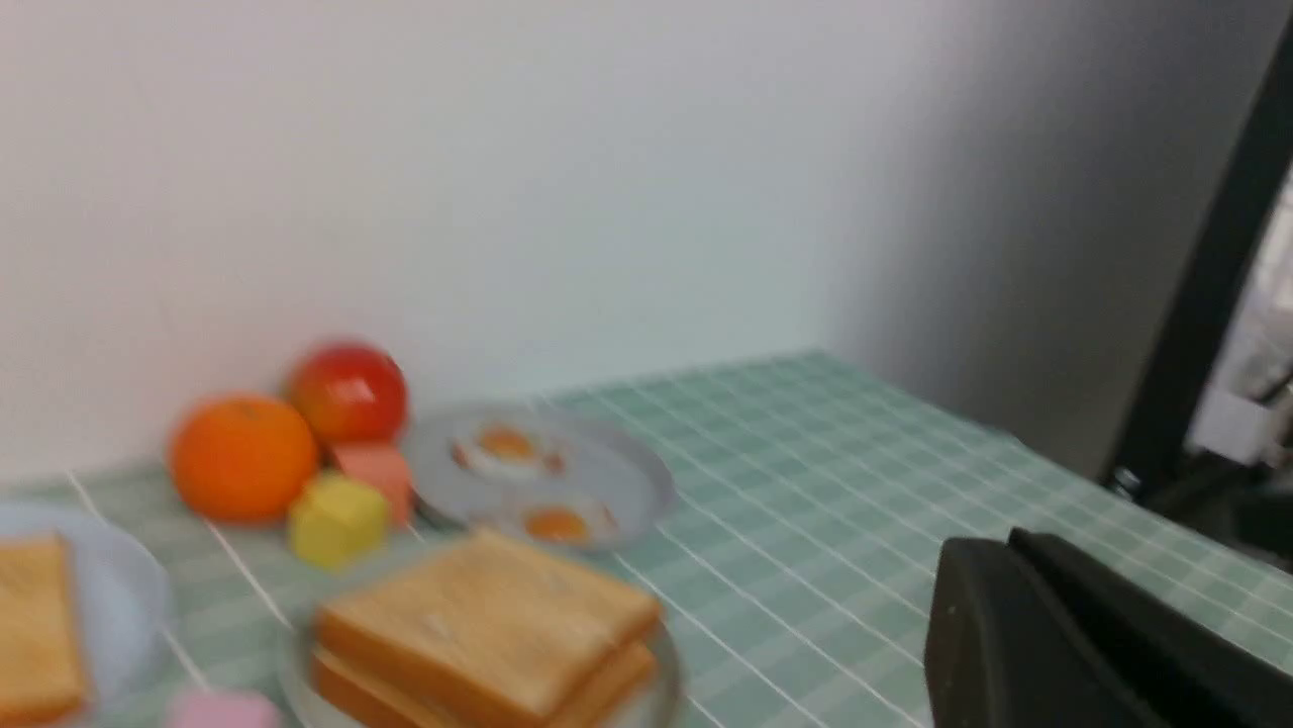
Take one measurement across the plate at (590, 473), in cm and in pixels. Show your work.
True size ~ 18.4 cm
Opposite edges: (402, 445), (674, 500)
Apparent size = sqrt((674 - 402)**2 + (500 - 445)**2) = 278 px
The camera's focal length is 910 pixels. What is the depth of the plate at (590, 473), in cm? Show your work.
Depth = focal length * true size / apparent size = 910 * 18.4 / 278 = 60.2 cm
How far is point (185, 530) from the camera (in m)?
0.489
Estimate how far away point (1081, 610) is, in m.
0.098
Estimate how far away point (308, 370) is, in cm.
55.7
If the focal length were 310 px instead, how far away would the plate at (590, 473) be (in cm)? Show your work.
Depth = focal length * true size / apparent size = 310 * 18.4 / 278 = 20.5 cm
